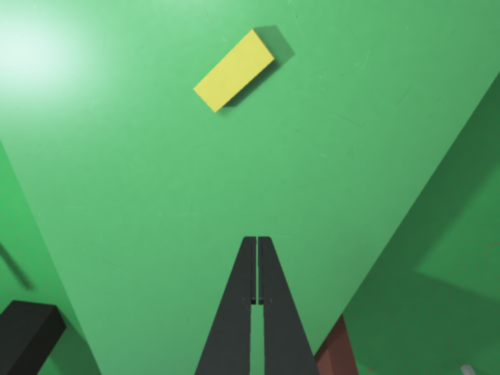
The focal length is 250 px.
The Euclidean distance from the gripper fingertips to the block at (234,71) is 9.6 in.
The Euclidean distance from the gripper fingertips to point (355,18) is 11.8 in.
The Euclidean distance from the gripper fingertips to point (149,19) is 12.2 in.
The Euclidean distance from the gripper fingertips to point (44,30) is 15.2 in.
